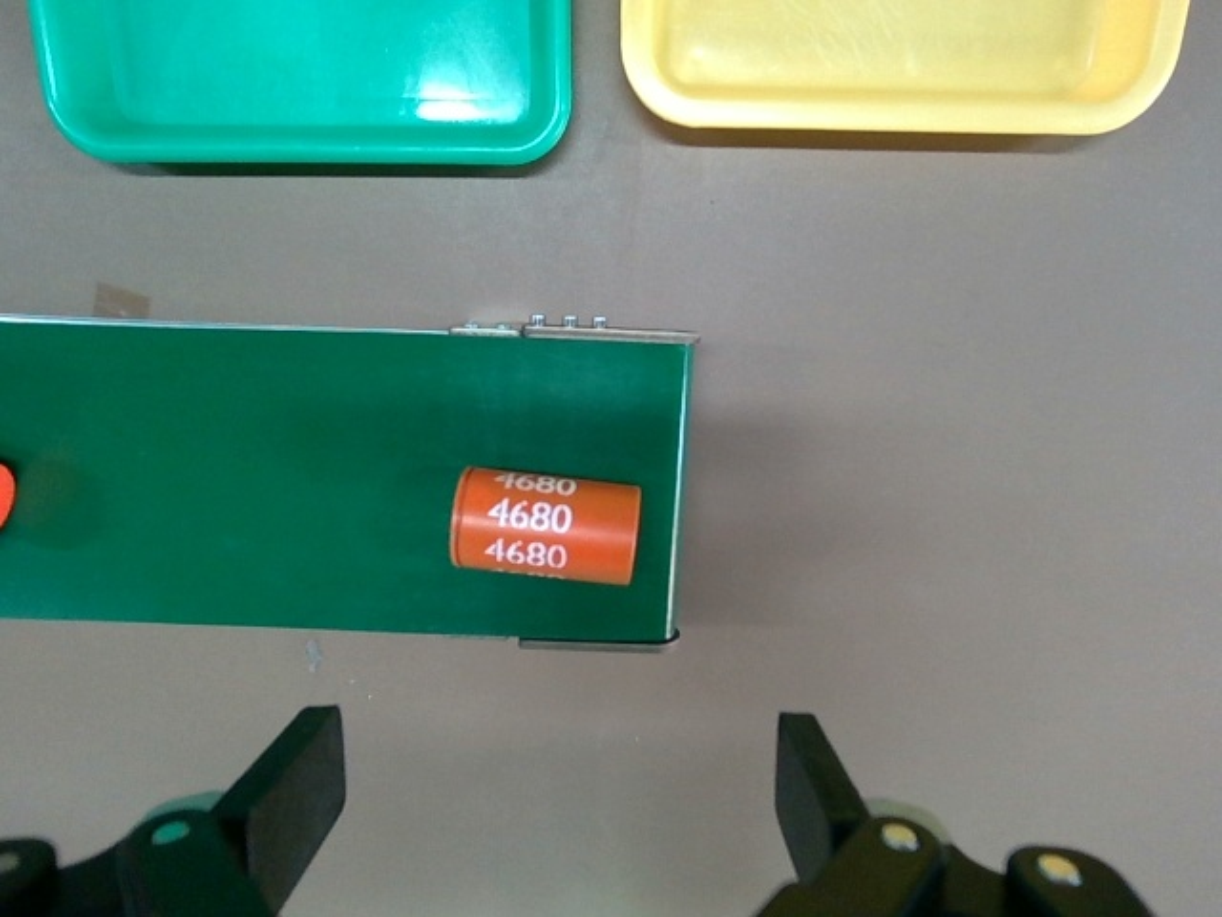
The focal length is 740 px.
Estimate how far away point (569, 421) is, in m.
0.347
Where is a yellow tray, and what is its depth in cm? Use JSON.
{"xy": [829, 65], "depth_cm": 37.1}
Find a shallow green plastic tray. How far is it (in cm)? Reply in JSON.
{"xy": [149, 81], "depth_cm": 37.1}
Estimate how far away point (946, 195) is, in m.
0.388
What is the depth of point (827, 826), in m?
0.114
